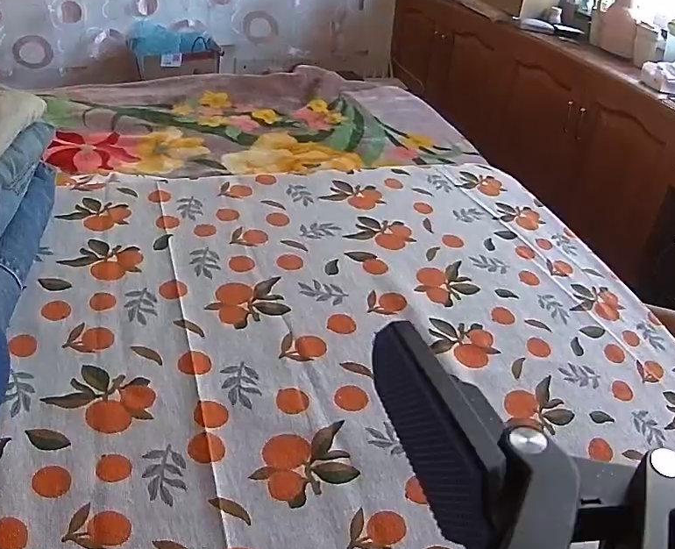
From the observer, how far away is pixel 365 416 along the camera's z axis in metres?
0.32

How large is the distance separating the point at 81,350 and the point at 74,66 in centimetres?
190.0

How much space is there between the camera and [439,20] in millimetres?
1968

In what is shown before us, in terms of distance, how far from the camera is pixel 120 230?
0.42 meters

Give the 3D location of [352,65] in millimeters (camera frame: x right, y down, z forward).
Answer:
(95, -899, 2260)

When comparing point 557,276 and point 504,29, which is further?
point 504,29

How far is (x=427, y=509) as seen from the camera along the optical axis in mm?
274

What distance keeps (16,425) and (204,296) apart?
6.37 inches

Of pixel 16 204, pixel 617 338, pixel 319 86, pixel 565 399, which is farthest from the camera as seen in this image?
pixel 319 86

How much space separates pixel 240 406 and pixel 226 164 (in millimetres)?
840

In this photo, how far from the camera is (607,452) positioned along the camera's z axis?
319mm

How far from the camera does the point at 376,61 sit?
230.2 centimetres

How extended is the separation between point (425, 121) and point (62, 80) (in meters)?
1.40

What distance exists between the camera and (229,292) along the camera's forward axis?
386mm

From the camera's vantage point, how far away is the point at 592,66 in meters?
1.41

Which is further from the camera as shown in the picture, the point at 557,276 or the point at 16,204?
the point at 557,276

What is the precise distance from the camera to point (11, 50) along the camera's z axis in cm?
164.5

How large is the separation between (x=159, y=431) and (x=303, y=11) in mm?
2097

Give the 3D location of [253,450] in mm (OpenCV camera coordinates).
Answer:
(-41, 97, 286)

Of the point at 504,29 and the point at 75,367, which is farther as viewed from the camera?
the point at 504,29

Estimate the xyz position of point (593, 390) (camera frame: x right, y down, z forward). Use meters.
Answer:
(0.191, 0.088, 0.361)

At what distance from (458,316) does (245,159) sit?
81.1 centimetres

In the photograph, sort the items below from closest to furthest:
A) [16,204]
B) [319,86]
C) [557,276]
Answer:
[16,204], [557,276], [319,86]
